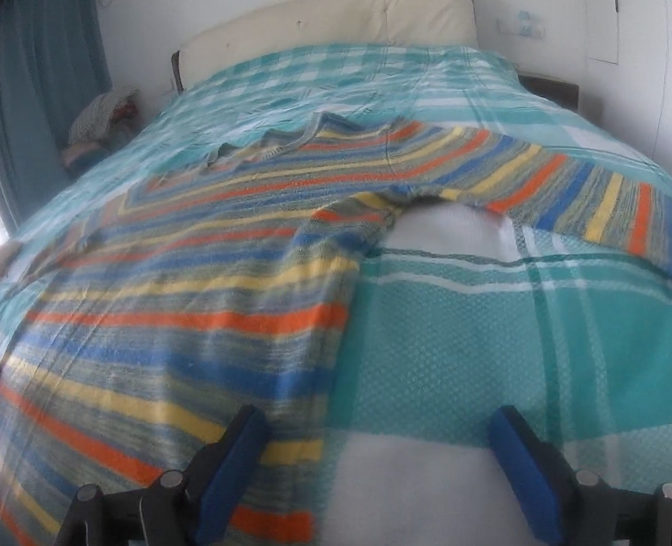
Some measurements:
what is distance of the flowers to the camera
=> I can't spot any flowers.
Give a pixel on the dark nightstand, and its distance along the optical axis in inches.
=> column 549, row 88, 41.2 inches
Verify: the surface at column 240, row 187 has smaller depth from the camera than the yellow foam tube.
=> I don't see the yellow foam tube anywhere in the frame.
